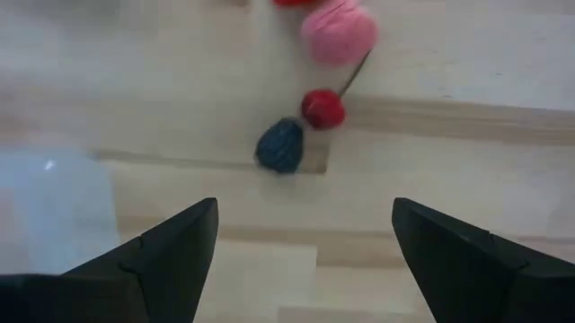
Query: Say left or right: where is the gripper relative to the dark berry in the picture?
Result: right
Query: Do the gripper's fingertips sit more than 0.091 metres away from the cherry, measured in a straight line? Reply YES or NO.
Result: NO
